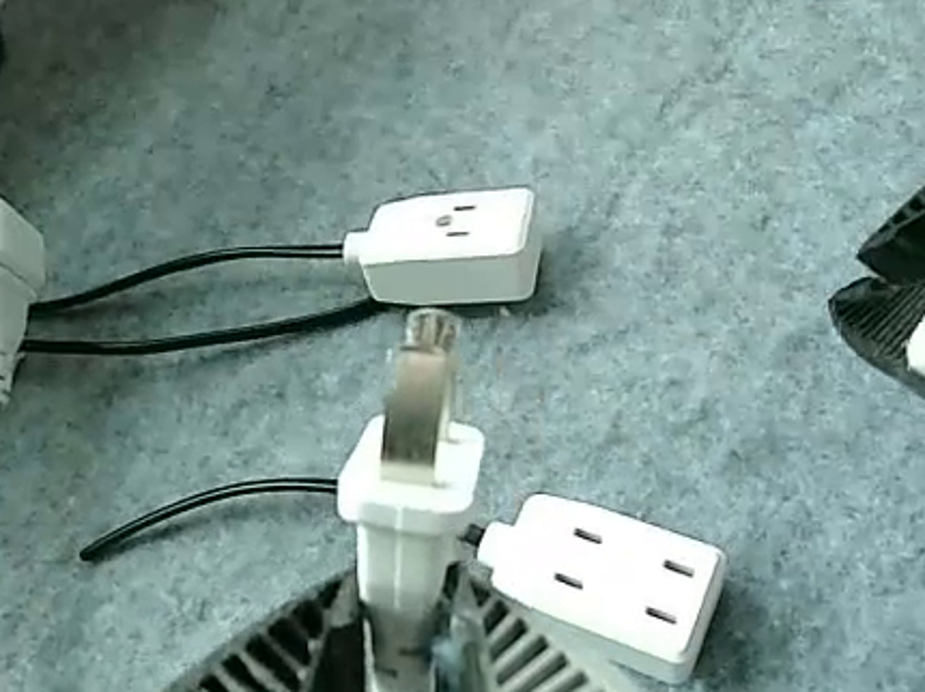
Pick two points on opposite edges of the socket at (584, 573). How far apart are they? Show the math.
Physical size ≈ 5.7 cm
Edges: (484, 533), (708, 622)
Apparent size = √((708 − 484)² + (622 − 533)²) = 241 px
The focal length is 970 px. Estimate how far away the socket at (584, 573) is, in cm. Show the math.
Distance = focal length × physical size ÷ apparent size = 970 × 5.7 ÷ 241 = 22.9 cm
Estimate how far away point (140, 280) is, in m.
0.319
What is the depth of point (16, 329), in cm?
28.9
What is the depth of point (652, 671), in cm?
22.3
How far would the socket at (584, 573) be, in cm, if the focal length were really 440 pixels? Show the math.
Distance = focal length × physical size ÷ apparent size = 440 × 5.7 ÷ 241 = 10.4 cm
